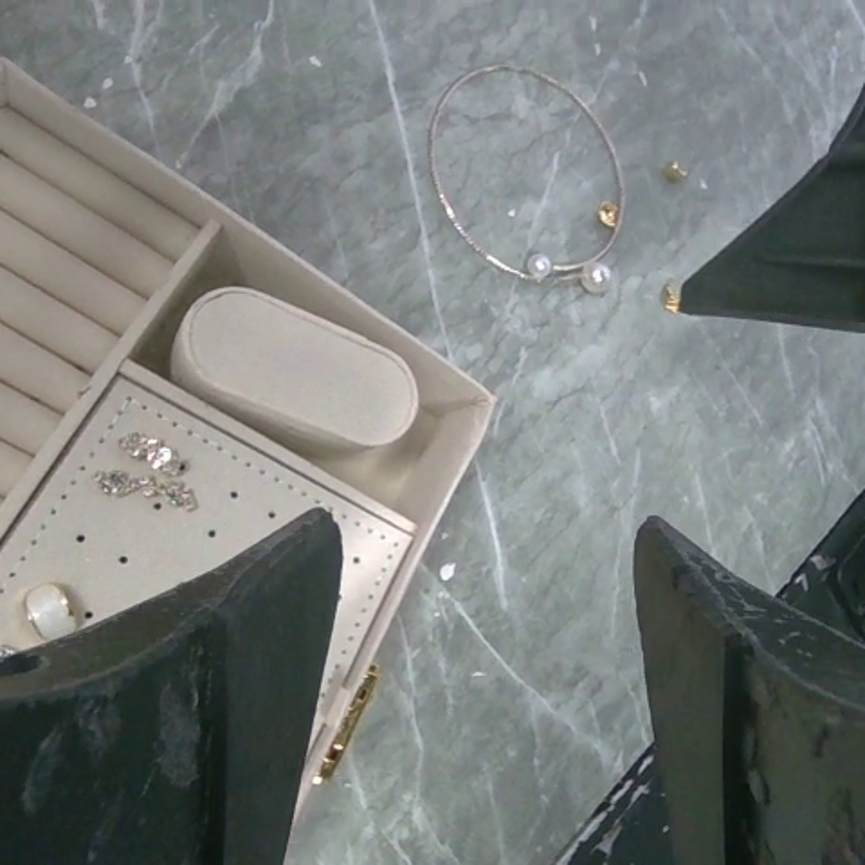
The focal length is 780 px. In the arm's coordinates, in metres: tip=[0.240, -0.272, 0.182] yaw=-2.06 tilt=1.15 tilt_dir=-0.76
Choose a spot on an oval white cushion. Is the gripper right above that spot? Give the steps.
Oval white cushion: pixel (292, 373)
Going straight down, the gripper lands at: (269, 556)
Offset right in the image ≈ -0.017 m (measured in the arm's xy plane; from this camera angle, the point appears right of the landing spot)
Offset up in the image ≈ 0.049 m
Image right, in the arm's axes = (cos(yaw), sin(yaw)) = (cos(-2.06), sin(-2.06)) = (-0.470, -0.883)
Image up, in the arm's axes = (-sin(yaw), cos(yaw)) = (0.883, -0.470)
Move = offset right × image right + offset up × image up = -0.017 × (-0.470, -0.883) + 0.049 × (0.883, -0.470) = (0.051, -0.008) m
Goal = tip + move = (0.240, -0.272) + (0.051, -0.008) = (0.291, -0.280) m
Length of the move = √(0.051² + (-0.008)²) = 0.052 m
Lined up (within 0.02 m)? 0.052 ≥ 0.02, so no
